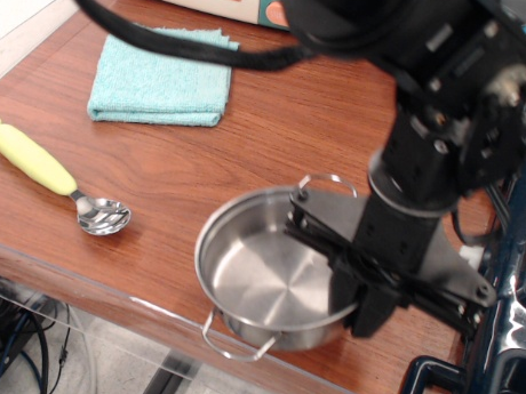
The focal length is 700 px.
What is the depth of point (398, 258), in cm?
31.4
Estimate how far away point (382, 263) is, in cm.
31.9
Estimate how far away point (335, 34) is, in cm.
17.4
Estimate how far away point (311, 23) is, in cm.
17.6
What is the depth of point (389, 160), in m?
0.29
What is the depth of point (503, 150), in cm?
26.1
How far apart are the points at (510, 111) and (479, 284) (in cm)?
10.4
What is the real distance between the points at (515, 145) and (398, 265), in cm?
8.1
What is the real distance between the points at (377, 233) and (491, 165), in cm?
6.4
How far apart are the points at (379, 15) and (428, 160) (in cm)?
11.2
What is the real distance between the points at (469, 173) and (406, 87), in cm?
4.2
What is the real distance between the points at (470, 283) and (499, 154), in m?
0.08
